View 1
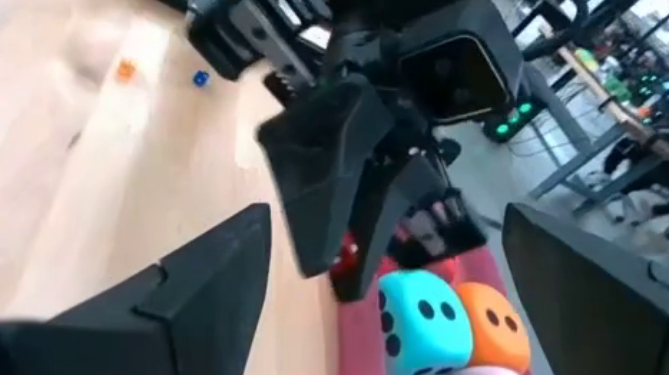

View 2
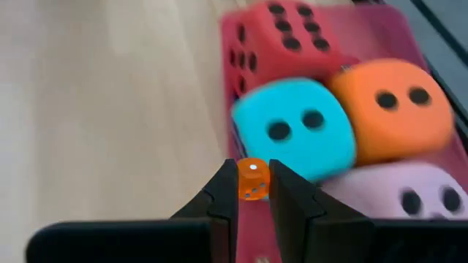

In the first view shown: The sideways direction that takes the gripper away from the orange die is left.
